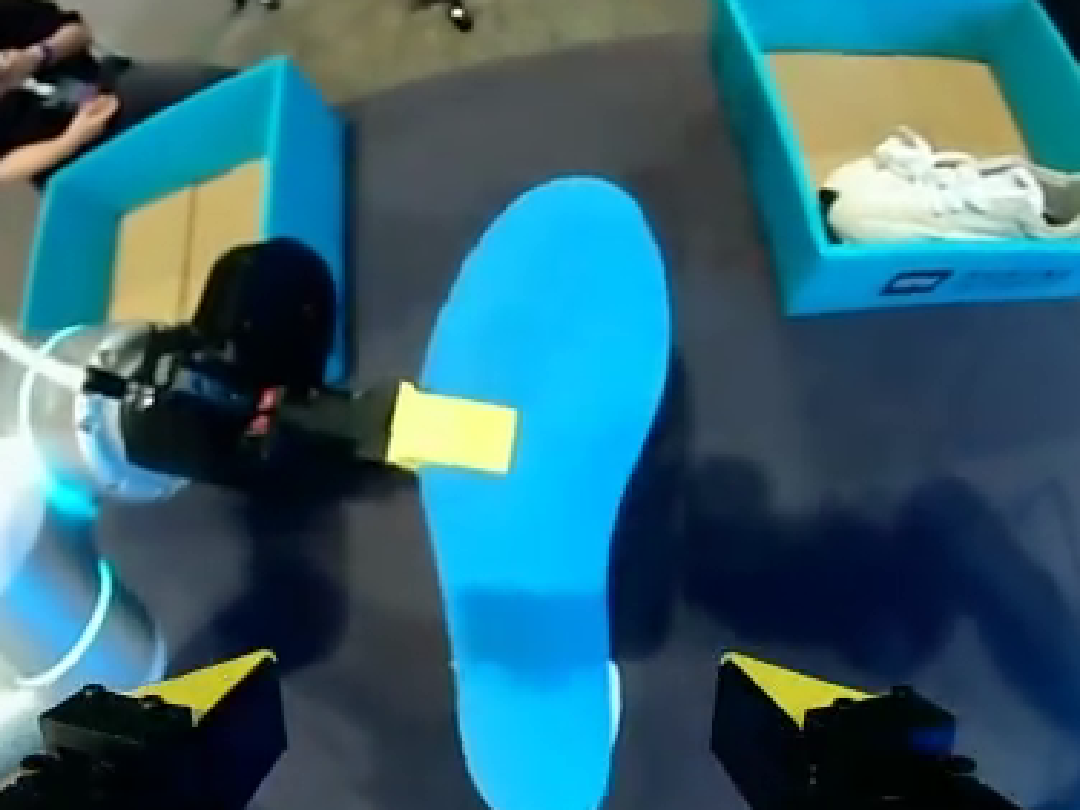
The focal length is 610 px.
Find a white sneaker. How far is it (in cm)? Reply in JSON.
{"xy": [914, 191], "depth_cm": 38.0}
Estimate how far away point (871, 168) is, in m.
0.406
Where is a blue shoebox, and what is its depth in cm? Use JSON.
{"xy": [776, 4], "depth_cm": 41.7}
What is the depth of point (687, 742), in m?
0.464
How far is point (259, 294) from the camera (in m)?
0.232
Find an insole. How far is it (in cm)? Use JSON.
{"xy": [552, 328], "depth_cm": 21.0}
